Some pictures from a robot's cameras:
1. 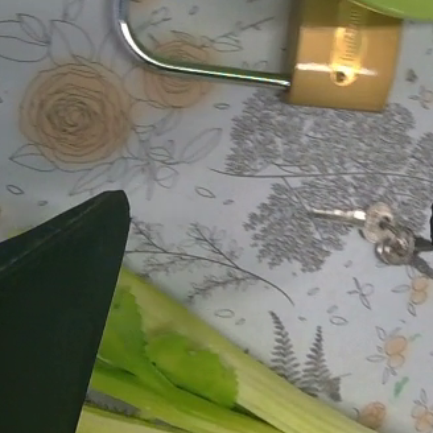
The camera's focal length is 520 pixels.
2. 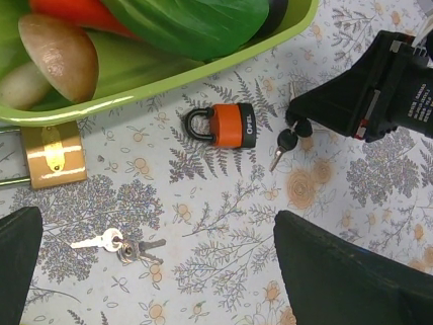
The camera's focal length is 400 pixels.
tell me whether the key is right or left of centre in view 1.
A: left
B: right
B

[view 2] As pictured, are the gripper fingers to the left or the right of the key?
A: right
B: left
A

